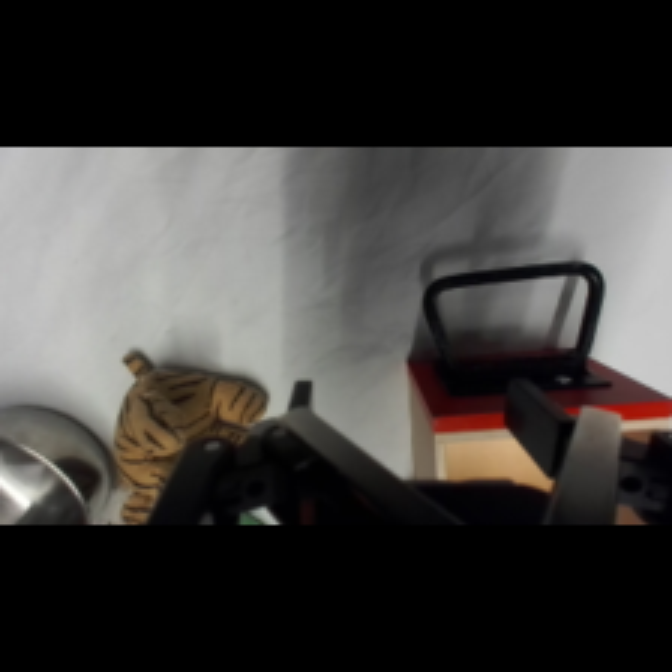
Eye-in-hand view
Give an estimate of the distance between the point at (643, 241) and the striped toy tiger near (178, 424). Roughly 12.1 in.
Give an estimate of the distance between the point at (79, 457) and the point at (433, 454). Roughly 9.9 in.
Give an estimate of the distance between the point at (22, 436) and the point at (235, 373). Roughly 5.7 in.
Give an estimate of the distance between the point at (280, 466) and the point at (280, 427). Roughly 0.4 in.
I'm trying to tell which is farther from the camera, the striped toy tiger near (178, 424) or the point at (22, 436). The point at (22, 436).
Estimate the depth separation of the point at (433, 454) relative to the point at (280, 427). Roughly 3.2 in.
